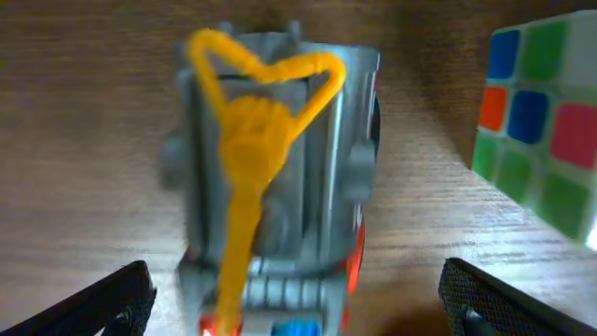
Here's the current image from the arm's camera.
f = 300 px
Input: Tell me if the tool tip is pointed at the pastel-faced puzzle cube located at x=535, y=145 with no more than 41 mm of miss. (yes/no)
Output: No
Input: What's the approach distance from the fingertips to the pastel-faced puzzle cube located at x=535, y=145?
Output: 0.010 m from the fingertips.
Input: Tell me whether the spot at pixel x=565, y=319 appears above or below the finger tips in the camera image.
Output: The spot at pixel x=565, y=319 appears below the finger tips in the camera image.
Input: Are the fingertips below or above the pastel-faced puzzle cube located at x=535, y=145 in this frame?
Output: The fingertips appear below the pastel-faced puzzle cube located at x=535, y=145 in the frame.
